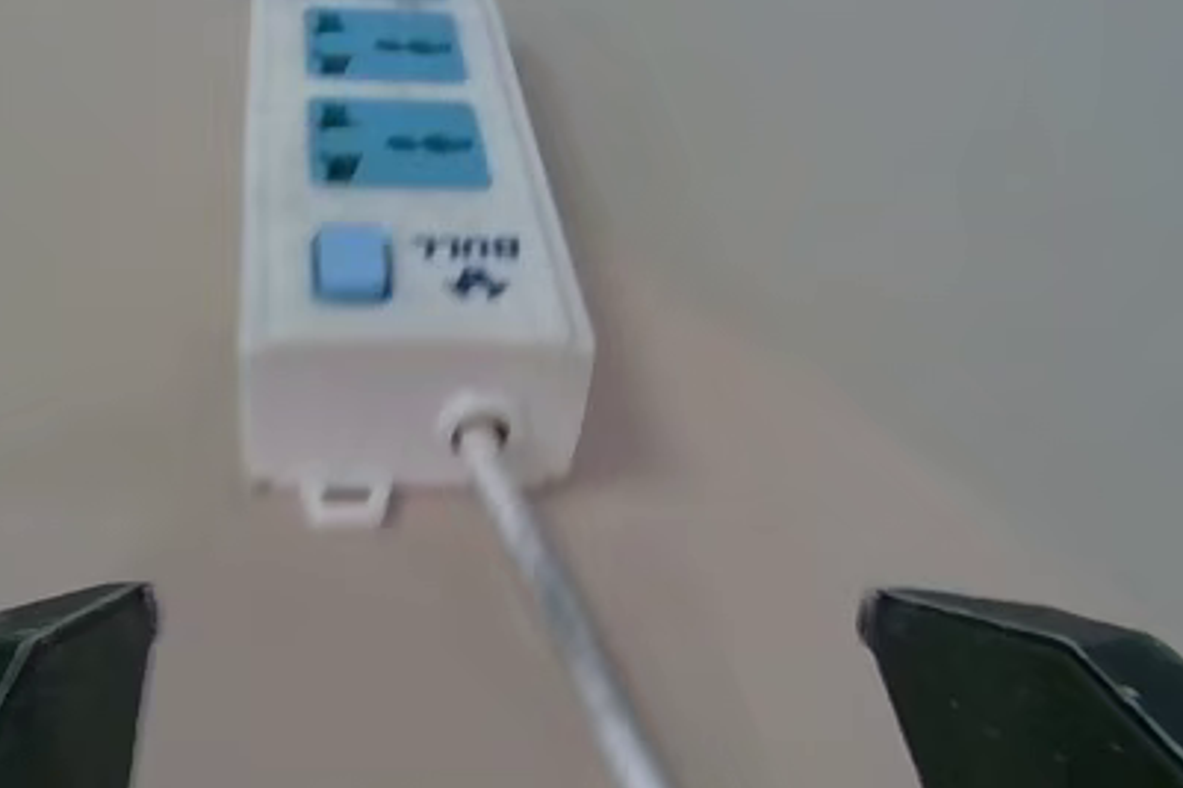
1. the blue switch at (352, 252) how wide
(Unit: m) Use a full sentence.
The width of the blue switch at (352, 252) is 0.013 metres.
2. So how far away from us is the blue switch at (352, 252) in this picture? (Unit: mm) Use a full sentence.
The z-distance from the camera to the blue switch at (352, 252) is 196 millimetres.
